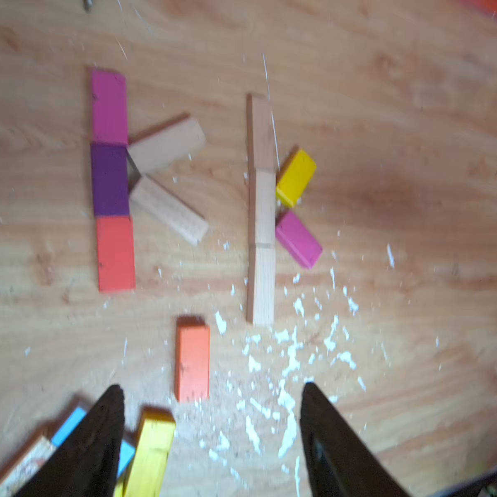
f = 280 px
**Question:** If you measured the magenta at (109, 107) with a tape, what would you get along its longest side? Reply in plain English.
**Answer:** 6.3 cm or so.

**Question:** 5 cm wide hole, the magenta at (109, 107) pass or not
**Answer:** yes

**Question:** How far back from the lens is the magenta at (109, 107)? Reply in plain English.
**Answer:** It's about 24.6 cm away.

